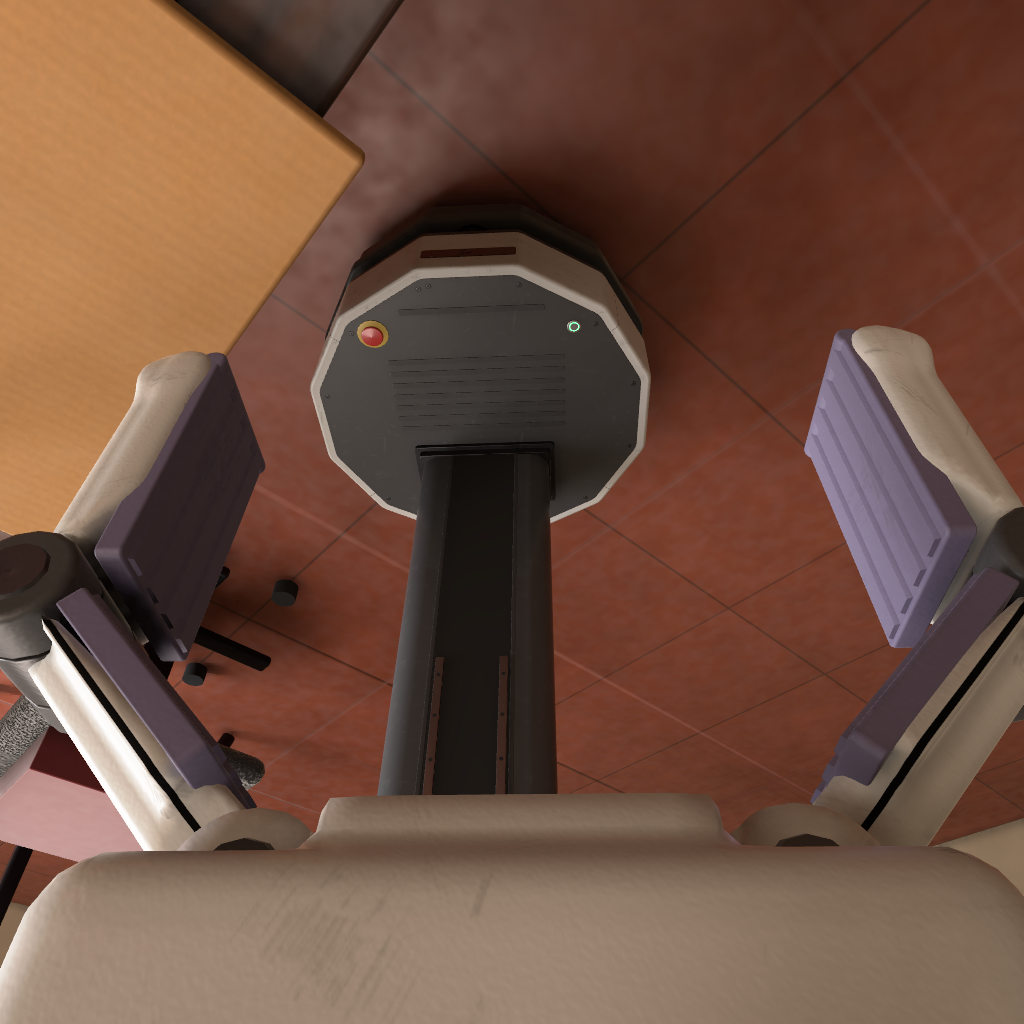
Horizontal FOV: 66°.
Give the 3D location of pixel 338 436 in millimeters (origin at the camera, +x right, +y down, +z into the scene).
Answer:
(-295, -129, 1352)

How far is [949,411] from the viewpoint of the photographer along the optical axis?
10.8 centimetres

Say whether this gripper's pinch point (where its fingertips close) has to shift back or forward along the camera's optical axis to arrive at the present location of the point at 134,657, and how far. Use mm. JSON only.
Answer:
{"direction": "back", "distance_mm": 49}

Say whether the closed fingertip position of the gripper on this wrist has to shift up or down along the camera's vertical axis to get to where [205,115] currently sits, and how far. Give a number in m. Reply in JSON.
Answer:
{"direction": "up", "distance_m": 0.218}

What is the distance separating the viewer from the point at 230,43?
480 millimetres

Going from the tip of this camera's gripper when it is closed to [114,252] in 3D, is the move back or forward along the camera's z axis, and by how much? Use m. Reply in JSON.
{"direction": "forward", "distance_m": 0.393}

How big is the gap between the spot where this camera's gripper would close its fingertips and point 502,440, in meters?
1.222

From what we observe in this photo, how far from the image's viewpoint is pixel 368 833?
6.2 centimetres

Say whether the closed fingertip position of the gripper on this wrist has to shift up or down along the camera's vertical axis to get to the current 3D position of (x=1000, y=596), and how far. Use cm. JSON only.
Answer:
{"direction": "down", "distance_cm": 2.8}

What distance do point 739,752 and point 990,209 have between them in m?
1.829

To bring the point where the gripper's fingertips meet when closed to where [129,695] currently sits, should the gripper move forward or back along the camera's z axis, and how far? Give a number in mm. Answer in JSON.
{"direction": "back", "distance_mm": 52}

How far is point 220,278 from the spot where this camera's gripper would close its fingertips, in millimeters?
479

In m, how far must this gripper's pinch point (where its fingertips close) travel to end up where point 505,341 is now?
1.107

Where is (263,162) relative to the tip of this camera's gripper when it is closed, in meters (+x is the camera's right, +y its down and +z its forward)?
(-0.158, -0.199, 0.361)

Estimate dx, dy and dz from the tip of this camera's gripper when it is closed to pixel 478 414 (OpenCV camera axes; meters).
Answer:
(-0.058, -0.142, 1.178)

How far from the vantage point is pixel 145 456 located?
4.30 inches

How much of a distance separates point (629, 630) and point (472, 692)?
1.192 meters

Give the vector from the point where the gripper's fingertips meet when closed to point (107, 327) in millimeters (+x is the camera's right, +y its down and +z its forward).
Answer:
(-290, -112, 429)

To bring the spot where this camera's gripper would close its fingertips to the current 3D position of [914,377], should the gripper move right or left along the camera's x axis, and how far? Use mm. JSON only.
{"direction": "right", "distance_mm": 54}

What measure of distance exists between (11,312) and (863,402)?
604mm
